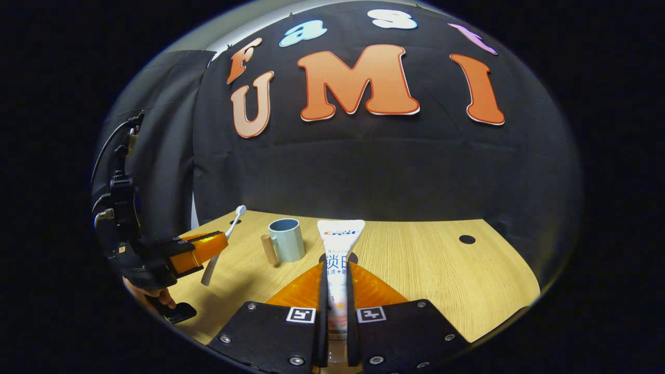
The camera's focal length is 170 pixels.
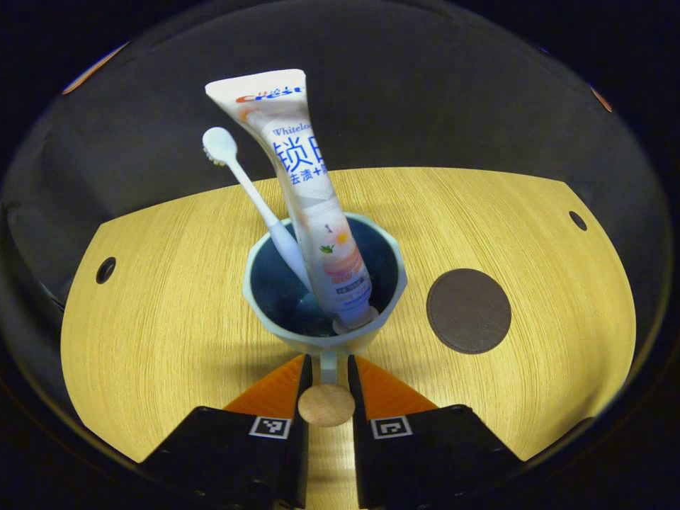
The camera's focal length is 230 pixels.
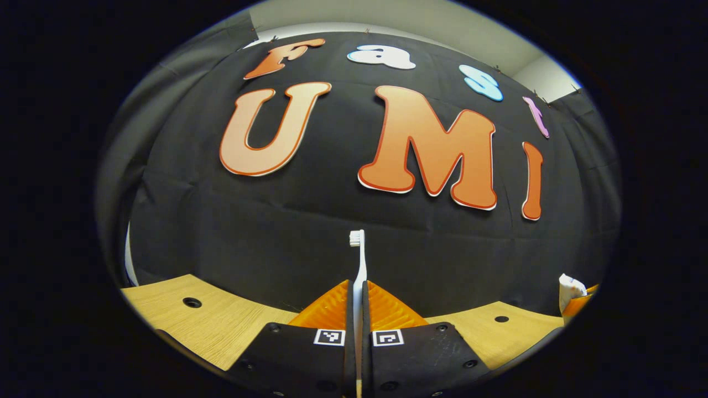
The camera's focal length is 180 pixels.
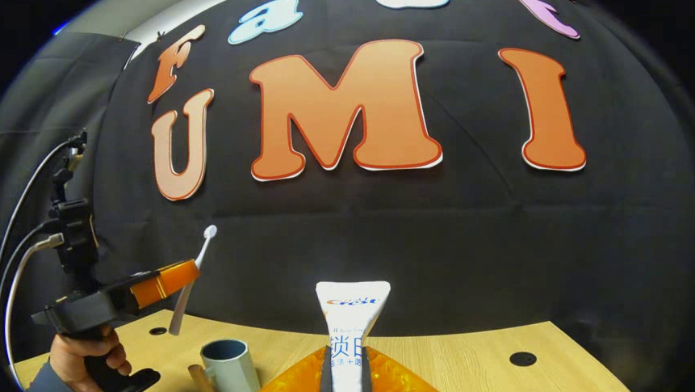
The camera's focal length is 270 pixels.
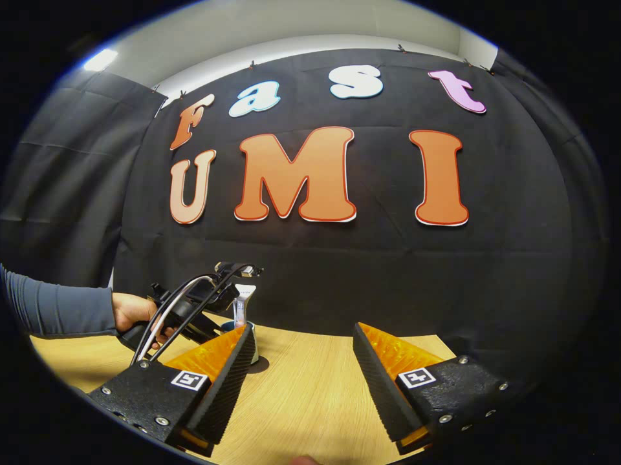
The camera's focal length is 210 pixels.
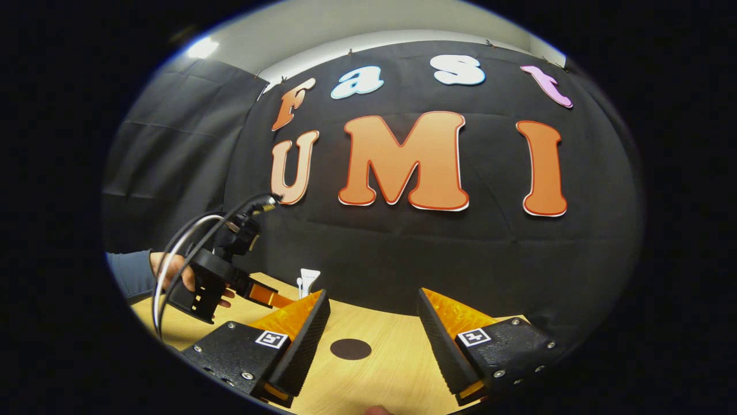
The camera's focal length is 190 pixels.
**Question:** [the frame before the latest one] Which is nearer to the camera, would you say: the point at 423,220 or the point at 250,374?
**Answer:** The point at 250,374

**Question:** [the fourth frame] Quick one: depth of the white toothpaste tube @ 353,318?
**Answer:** 13.7 cm

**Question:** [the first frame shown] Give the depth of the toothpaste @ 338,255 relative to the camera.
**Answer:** 13.8 cm

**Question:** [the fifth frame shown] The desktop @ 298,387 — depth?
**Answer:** 27.8 cm

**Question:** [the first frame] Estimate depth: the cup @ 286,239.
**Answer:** 32.6 cm

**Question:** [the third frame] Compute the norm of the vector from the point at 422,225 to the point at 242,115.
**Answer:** 58.3 cm

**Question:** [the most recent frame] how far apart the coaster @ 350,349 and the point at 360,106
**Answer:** 77.6 cm

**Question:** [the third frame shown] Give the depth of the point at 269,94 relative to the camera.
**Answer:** 38.0 cm

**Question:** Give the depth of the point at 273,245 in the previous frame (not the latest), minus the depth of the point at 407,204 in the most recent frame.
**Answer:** 11.0 cm

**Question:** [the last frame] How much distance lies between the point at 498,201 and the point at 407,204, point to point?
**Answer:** 22.6 cm

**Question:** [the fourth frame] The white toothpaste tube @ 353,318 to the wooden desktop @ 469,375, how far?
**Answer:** 32.2 cm

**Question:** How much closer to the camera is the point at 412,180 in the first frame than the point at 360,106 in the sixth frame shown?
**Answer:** 8.4 cm

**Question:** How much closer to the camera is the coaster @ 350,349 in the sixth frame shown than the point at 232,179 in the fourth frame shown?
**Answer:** 21.3 cm

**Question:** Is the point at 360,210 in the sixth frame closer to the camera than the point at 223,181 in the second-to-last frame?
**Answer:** Yep

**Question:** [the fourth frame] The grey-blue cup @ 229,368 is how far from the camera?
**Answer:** 23.6 cm

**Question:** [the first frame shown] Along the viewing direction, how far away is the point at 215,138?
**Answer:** 63.9 cm

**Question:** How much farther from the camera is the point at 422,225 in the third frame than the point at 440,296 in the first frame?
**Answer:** 18.9 cm

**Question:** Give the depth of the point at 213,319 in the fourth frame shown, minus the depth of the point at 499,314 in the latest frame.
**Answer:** 19.9 cm

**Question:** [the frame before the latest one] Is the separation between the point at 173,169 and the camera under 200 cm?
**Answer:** Yep

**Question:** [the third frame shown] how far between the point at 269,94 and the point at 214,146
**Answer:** 23.3 cm

